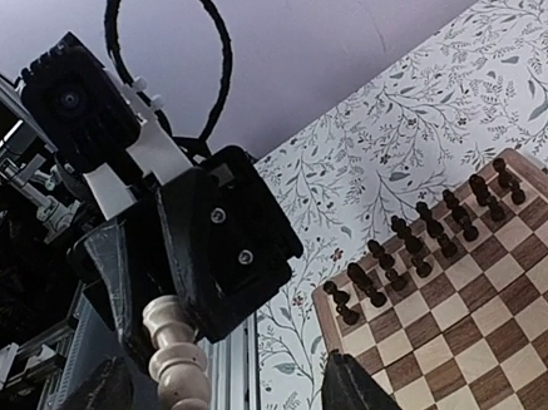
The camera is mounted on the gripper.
In gripper-forward terms, how far away is the board @ (499, 344) from the tips?
Options: 8 cm | 31 cm | 12 cm | 19 cm
Answer: 12 cm
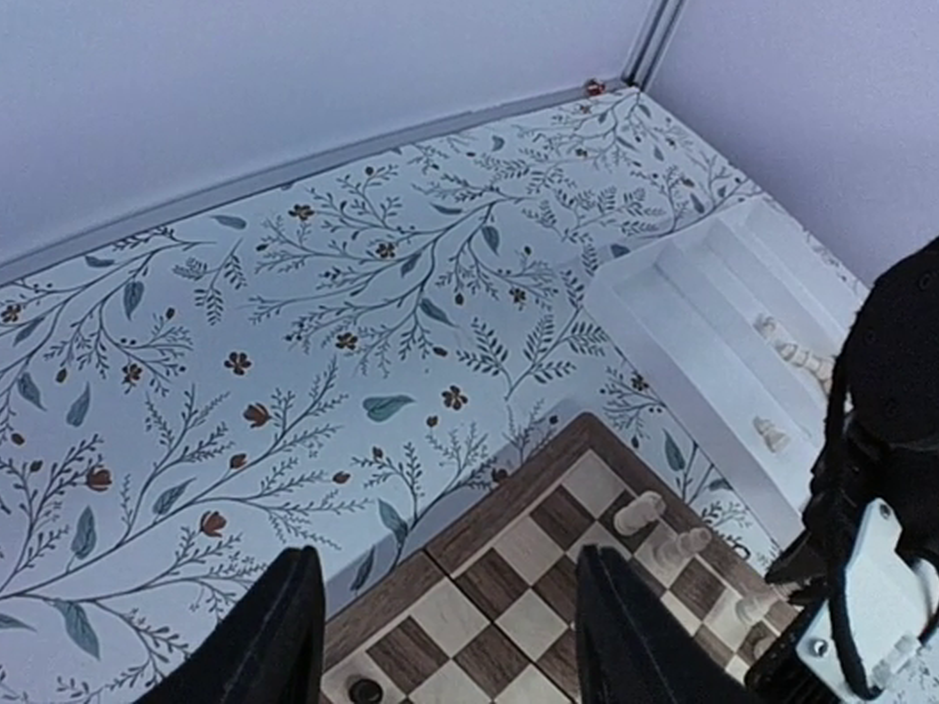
In gripper-forward terms, how far away is the floral cloth @ (317, 361) from the tips?
Options: 10 cm | 16 cm | 43 cm | 26 cm
Answer: 26 cm
